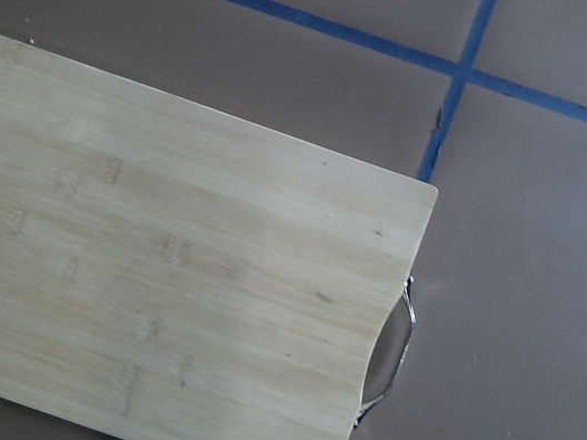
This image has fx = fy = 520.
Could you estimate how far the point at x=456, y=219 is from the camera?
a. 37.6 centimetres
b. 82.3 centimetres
a.
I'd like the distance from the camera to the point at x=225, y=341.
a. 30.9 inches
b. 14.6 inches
b.
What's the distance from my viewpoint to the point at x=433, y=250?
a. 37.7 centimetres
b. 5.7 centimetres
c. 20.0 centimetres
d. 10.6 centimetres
a.
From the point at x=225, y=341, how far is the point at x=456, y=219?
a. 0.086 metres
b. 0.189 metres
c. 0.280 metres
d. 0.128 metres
b.
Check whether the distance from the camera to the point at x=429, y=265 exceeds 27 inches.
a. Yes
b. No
b.
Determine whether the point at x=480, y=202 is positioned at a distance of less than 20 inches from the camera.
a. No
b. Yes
b.
